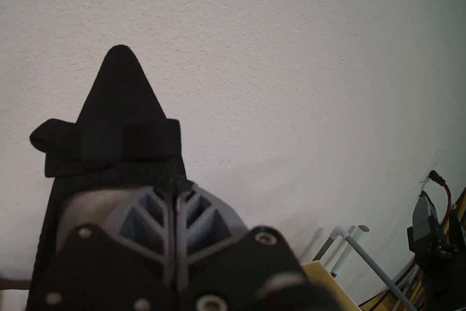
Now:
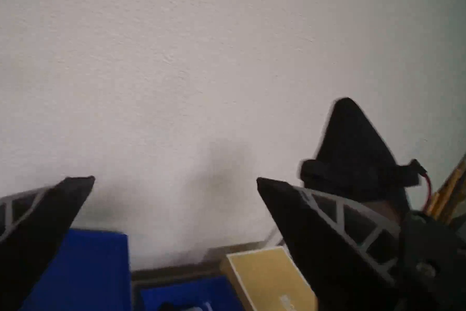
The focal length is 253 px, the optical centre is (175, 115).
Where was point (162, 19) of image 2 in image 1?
[221, 48]
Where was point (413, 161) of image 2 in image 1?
[432, 172]
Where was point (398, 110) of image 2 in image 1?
[416, 123]
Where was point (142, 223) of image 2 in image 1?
hidden
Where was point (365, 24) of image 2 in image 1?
[385, 46]
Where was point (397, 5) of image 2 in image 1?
[410, 28]
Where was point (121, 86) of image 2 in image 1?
[182, 106]
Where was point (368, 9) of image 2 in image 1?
[386, 33]
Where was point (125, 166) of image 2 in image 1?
hidden
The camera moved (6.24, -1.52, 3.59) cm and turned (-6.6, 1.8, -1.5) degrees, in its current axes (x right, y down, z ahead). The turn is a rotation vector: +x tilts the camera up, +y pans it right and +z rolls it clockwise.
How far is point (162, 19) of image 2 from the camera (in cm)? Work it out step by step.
In image 1: (221, 48)
Lens distortion: small
Corrected for the turn = (221, 48) rotated by (6.6, -1.8, 1.5) degrees = (217, 17)
Disparity in x = 217 - 162 = 55 px
Pixels from centre = 217 - 175 = 42 px
Depth = (focal length * move right - pixels from centre * move ahead) / disparity = (253 * 6.24 - 42 * 3.59) / 55 = (1578.72 - 150.78) / 55 = 1427.94 / 55 = 26.0 cm
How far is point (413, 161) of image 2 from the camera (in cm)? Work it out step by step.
In image 1: (432, 172)
Lens distortion: too large to triangulate
Depth by eye ~ 64.6 cm
